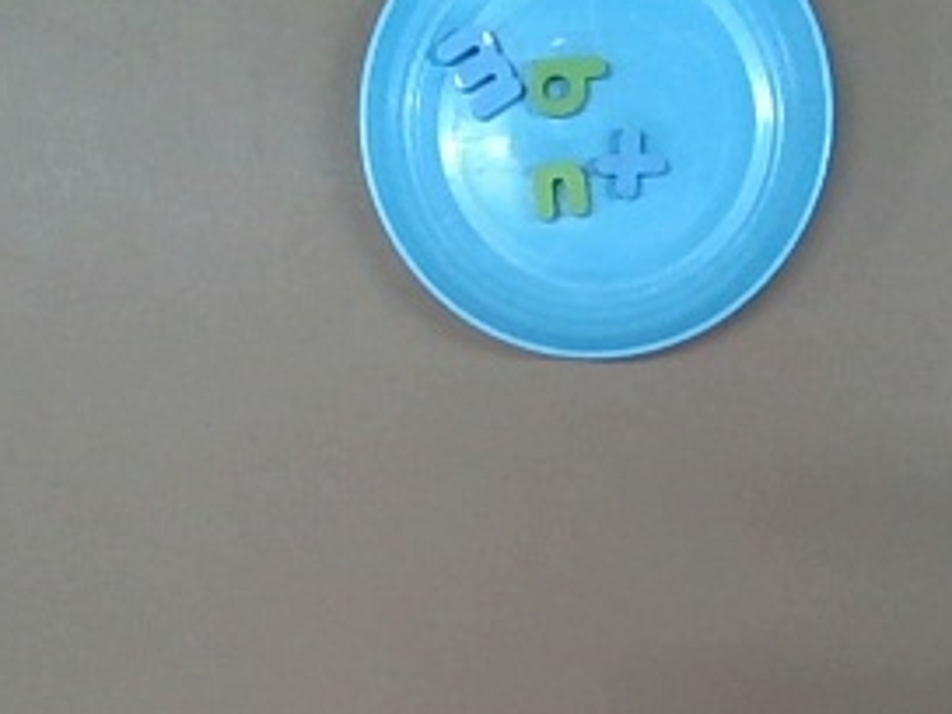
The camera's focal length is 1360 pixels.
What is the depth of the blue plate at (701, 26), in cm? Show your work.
True size ~ 20.1 cm
Edges: (358, 113), (834, 113)
Size in pixels = 834 - 358 = 476 px
Depth = focal length * true size / size in pixels = 1360 * 20.1 / 476 = 57.4 cm
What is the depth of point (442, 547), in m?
0.633
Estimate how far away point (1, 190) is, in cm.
60.6
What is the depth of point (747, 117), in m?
0.584
